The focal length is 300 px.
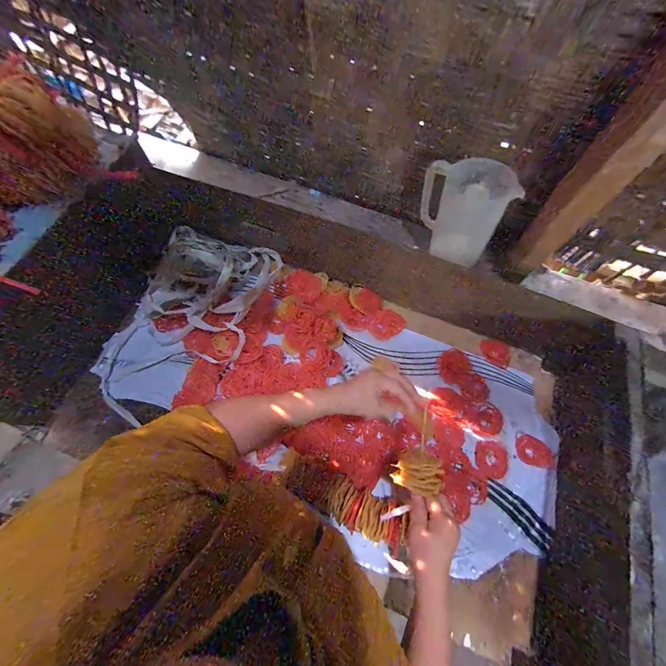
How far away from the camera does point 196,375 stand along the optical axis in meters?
0.627

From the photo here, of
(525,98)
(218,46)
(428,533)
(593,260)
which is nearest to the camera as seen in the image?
(428,533)

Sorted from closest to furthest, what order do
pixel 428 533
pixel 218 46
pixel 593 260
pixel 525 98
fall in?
1. pixel 428 533
2. pixel 525 98
3. pixel 218 46
4. pixel 593 260

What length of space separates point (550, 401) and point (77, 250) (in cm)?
93.7

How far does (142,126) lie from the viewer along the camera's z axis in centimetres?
77.2

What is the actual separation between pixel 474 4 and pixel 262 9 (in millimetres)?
313

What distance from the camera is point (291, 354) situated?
0.652 meters

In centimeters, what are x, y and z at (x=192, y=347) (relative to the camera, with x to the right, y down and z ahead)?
(-29.8, 3.0, 64.7)

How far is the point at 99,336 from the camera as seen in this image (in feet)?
2.095

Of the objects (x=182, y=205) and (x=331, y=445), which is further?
(x=182, y=205)

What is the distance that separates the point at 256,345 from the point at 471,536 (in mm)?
534

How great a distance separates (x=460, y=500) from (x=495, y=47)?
28.09 inches

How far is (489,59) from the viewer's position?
43.6 cm

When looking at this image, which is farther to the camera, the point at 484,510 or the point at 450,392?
the point at 450,392

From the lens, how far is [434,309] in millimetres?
671

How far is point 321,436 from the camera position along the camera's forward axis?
57.7 centimetres

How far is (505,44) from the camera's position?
16.52 inches

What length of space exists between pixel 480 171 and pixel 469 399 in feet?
1.409

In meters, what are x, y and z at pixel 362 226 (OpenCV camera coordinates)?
(0.067, -0.239, 0.683)

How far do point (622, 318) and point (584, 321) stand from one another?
0.571 feet

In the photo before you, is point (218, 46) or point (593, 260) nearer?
point (218, 46)

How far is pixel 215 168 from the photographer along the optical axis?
0.745m

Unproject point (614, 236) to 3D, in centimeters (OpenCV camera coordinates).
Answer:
(52.3, -17.9, 56.4)
